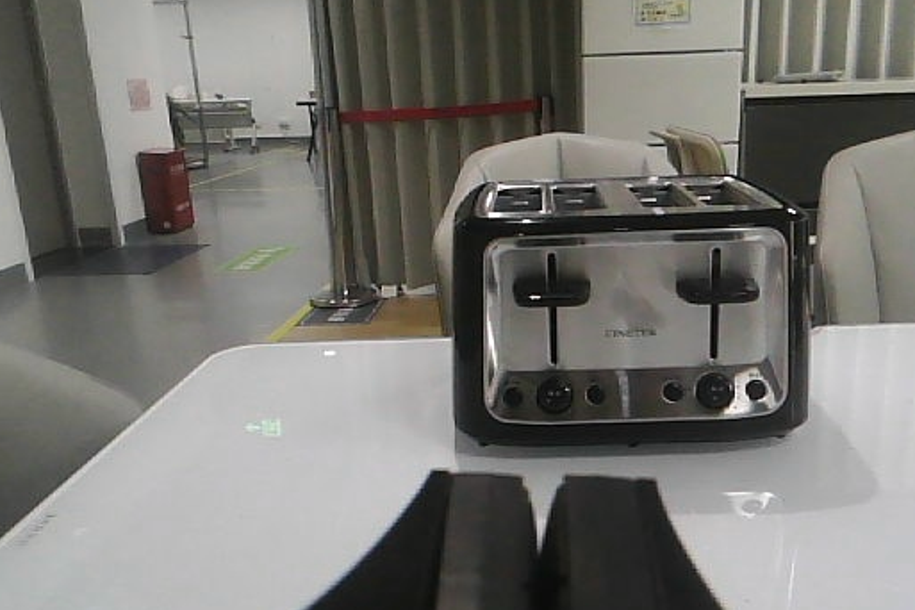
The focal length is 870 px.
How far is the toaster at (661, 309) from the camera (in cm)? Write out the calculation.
Actual size ≈ 25.5 cm
Edge pixels: (454, 313), (808, 307)
Size in pixels = √((808 - 454)² + (313 - 307)²) = 354 px
Depth = focal length × actual size / size in pixels = 870 × 25.5 / 354 = 62.7 cm
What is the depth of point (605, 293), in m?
0.616
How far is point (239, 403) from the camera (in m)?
0.774
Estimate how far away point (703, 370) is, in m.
0.632
